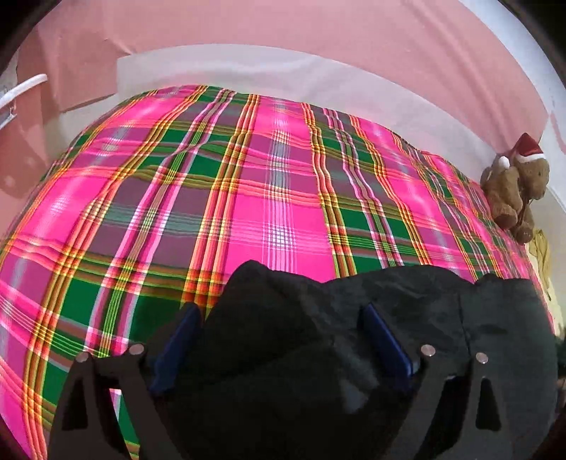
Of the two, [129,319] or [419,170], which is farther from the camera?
[419,170]

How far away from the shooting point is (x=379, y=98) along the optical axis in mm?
472

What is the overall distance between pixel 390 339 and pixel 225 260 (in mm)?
141

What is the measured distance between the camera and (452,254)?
0.277 meters

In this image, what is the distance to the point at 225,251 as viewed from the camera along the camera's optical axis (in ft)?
0.616

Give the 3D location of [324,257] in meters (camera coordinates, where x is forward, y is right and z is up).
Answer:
(0.212, 0.044, -0.015)

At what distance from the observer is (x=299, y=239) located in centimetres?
22.0

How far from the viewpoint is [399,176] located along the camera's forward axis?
1.238 feet

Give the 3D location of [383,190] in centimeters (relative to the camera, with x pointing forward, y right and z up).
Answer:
(32.8, 17.4, 8.7)

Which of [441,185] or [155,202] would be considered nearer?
[155,202]

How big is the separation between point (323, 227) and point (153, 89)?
0.633 m

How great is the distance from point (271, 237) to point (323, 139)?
0.872ft

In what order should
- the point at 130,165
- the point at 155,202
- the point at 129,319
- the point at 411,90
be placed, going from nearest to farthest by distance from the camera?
the point at 129,319
the point at 155,202
the point at 130,165
the point at 411,90

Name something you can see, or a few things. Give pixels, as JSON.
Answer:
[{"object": "large black garment", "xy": [406, 318]}, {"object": "white band", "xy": [283, 67]}]

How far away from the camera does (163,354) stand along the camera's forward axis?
6.9 centimetres

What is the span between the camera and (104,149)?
22.8cm

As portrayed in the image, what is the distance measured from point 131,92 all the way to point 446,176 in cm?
100.6

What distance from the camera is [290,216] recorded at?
0.237m
